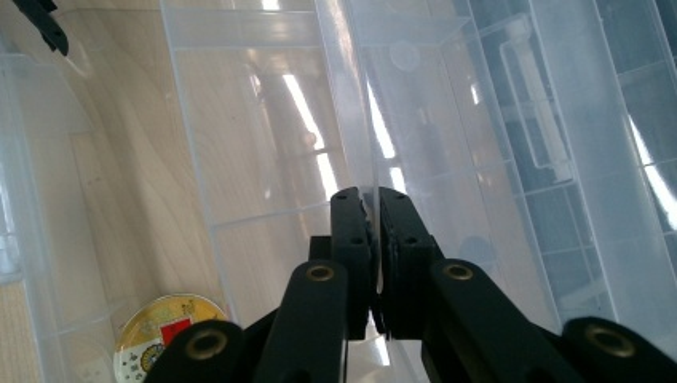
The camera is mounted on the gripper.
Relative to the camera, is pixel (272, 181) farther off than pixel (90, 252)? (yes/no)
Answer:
Yes.
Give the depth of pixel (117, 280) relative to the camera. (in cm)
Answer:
Pixel (117, 280) sits about 23.5 cm away.
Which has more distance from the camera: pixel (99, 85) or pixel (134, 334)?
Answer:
Pixel (99, 85) is deeper.
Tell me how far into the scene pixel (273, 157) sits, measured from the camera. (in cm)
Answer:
The camera is 29.3 cm from pixel (273, 157).
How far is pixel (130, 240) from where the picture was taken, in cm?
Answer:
I'd estimate 24.2 cm.
